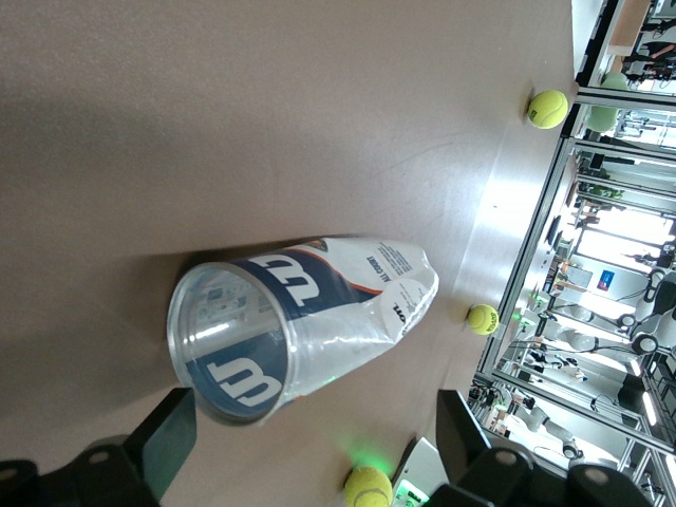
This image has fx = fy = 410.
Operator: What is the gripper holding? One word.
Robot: Nothing
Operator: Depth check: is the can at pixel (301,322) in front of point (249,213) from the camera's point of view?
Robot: yep
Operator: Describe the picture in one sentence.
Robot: A robot gripper's dark fingers point at a plain surface with a crumpled, clear-ended container lying on its side and a few yellow-green tennis balls, with metal-framed glass and robot arms in the background.
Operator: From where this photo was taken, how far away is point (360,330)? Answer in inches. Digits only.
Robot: 8.9
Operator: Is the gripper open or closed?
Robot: It is open
